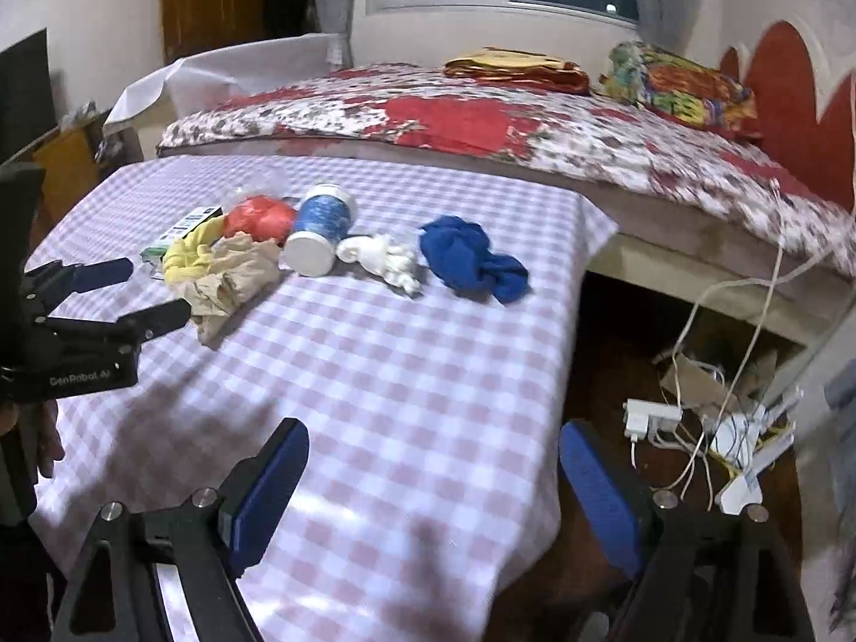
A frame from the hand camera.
**Question:** Where, right or left, would the beige cloth near (243, 264) be in a top-bottom flipped copy of the picture?
**Answer:** left

**Question:** Is the part of the beige cloth near (243, 264) lost if only the left half of the frame is kept?
**Answer:** no

